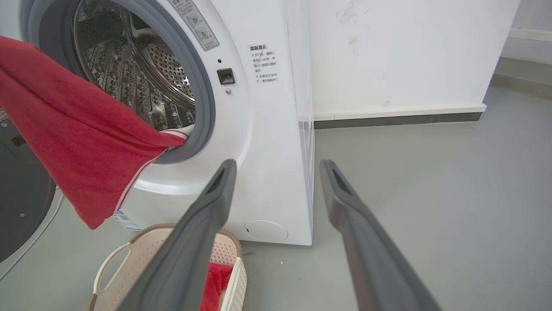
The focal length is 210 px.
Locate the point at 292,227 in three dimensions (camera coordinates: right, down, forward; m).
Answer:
(0.044, 0.181, 0.512)

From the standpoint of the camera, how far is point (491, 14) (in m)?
0.629

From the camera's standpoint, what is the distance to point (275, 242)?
572 millimetres

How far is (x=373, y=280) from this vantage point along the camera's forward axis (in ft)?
0.195

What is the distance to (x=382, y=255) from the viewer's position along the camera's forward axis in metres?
0.064

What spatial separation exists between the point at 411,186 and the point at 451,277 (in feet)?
0.914

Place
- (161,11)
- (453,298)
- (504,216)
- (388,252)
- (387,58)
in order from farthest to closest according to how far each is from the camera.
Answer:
(387,58)
(504,216)
(453,298)
(161,11)
(388,252)

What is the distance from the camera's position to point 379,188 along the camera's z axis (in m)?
0.693

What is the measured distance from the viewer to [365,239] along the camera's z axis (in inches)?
2.77

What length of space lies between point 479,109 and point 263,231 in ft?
3.168

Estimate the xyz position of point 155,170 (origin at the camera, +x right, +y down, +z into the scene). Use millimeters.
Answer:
(-273, 41, 483)

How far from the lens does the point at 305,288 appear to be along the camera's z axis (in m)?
0.503

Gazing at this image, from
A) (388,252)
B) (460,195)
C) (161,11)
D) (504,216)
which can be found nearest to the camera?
(388,252)

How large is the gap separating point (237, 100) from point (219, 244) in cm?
35.4

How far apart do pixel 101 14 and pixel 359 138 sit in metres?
0.941

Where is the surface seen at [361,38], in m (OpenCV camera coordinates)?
(0.310, -0.408, 0.748)

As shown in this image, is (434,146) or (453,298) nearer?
(453,298)

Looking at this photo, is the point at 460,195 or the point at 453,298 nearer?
the point at 453,298

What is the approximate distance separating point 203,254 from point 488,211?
797 mm

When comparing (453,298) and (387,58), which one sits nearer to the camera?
(453,298)

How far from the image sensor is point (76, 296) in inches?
22.40

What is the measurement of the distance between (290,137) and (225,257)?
1.256 ft

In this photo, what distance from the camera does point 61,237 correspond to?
29.99 inches
